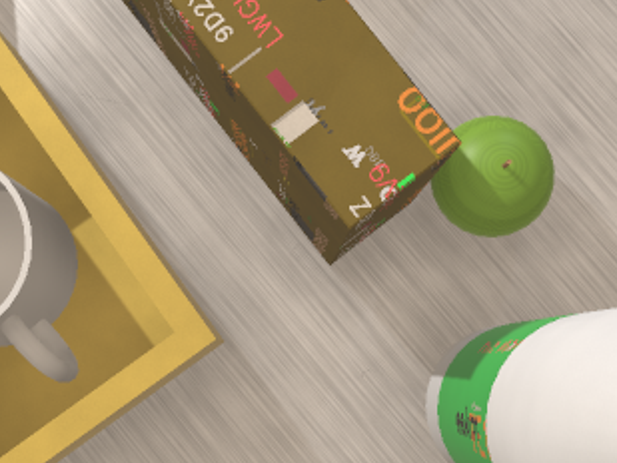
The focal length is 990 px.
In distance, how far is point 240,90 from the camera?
1.288 ft

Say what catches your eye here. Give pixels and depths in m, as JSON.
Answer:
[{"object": "box", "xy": [248, 16], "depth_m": 0.396}]

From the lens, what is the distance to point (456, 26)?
0.558 m

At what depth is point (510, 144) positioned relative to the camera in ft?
1.615

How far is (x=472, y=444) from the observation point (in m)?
0.408

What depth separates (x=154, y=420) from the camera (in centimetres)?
52.5

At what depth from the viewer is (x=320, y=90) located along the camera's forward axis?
0.393 meters
